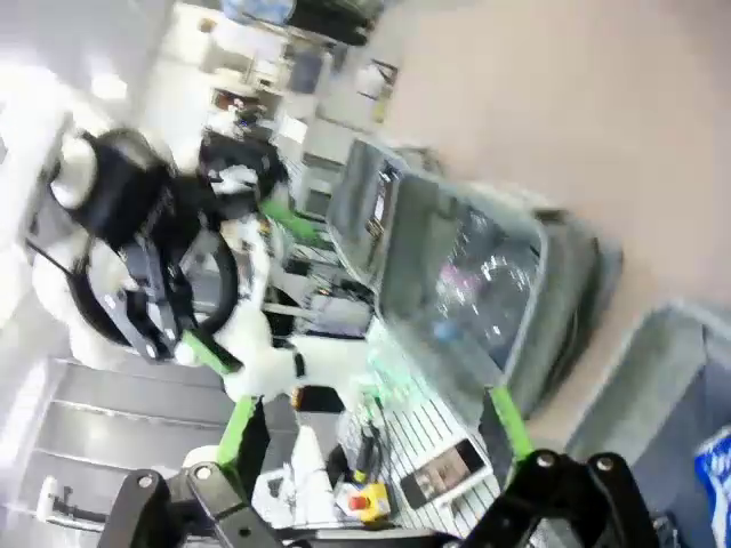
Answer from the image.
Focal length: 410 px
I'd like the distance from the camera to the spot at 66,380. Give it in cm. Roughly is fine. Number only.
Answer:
298
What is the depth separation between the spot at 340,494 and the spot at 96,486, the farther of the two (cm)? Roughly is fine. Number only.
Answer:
140
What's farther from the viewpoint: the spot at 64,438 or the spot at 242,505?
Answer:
spot at 64,438
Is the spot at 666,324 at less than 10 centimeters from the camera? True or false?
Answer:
False.
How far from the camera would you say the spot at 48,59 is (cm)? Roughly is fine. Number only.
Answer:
189
